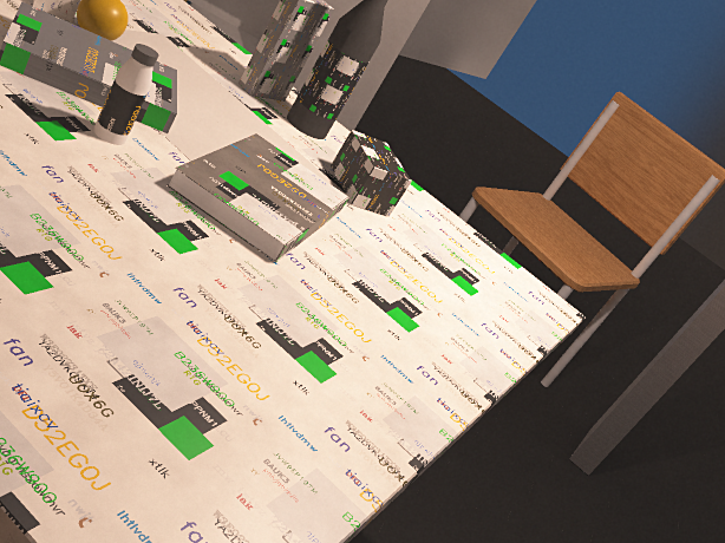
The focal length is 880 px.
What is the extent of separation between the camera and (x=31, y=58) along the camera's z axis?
1.096 meters

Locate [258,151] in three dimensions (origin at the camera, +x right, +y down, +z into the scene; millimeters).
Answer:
(-147, -169, 1226)

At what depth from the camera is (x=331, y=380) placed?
0.917 metres

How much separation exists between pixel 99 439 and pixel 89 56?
2.208 ft

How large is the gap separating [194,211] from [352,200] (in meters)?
0.329

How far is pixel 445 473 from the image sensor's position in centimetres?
215.3

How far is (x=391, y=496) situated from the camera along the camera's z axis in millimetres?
819

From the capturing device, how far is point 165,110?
116.7cm

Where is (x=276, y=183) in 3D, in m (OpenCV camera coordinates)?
(-0.115, -0.118, 1.173)

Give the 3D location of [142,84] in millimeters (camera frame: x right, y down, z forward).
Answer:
(-266, -226, 1048)

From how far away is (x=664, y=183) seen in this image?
101.50 inches

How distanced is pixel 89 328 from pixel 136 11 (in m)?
0.906

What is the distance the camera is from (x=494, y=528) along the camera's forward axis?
6.823ft

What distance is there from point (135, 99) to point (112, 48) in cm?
22.7

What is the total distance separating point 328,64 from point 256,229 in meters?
0.460

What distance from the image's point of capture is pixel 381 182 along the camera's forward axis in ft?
4.298

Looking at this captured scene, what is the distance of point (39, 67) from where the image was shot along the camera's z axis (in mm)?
1104
